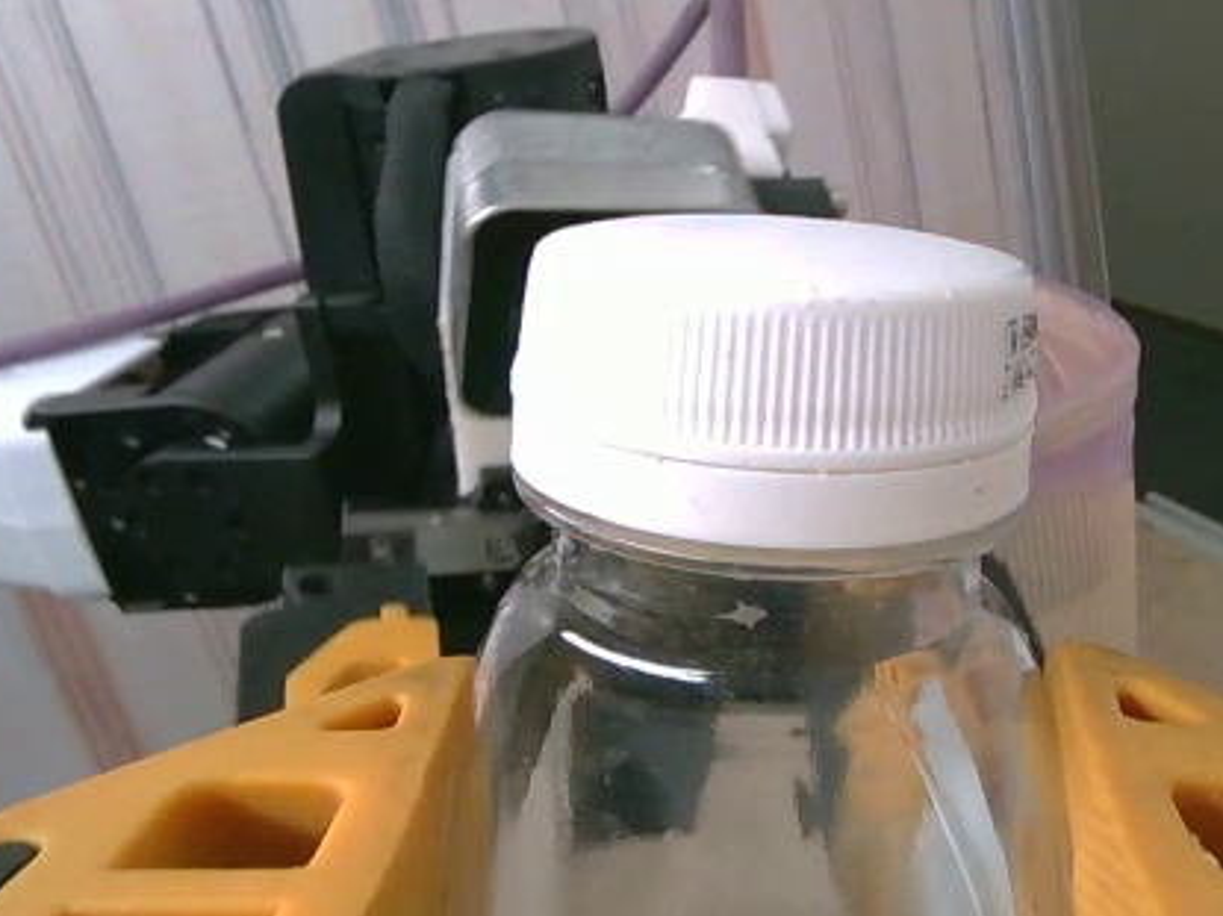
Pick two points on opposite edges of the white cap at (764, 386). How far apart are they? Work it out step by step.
Real size ≈ 3.7 cm
Edges: (517, 366), (1034, 409)
Size in the image = √((1034 − 517)² + (409 − 366)²) = 519 px
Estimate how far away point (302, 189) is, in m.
0.26
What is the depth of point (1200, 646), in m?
0.80
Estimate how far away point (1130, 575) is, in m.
0.57
